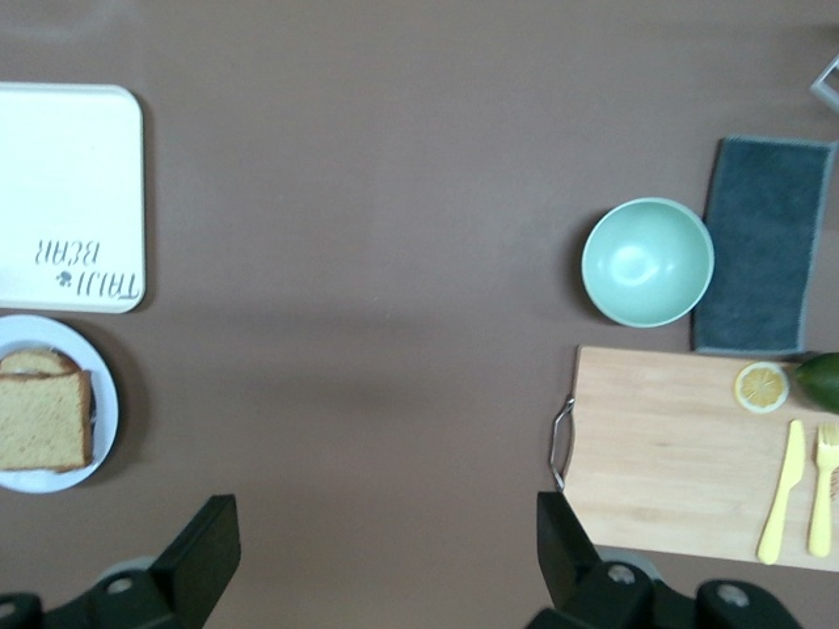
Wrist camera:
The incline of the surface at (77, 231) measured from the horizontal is 0 degrees.
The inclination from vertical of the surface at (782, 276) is 89 degrees.
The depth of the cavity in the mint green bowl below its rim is 3.8 centimeters.
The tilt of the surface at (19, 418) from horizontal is 15 degrees.
